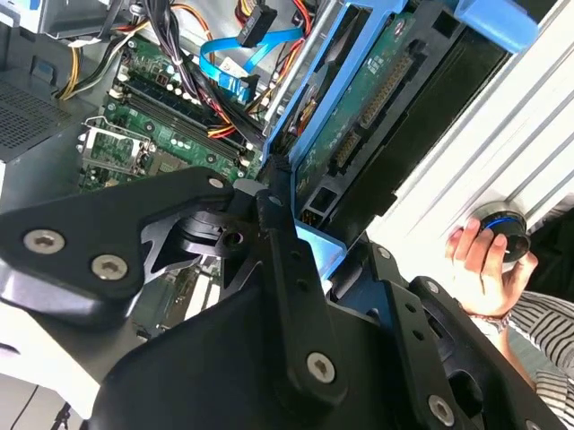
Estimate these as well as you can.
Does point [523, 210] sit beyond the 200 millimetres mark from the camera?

yes

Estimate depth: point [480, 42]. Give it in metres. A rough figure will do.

0.09 metres, roughly.

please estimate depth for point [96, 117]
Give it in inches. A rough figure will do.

That's 14 inches.

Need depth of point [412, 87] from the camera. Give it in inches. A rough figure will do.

Somewhere near 4 inches.

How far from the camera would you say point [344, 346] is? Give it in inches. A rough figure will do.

Point [344, 346] sits about 3 inches away.

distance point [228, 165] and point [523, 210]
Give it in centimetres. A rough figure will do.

Around 38 centimetres, point to point.

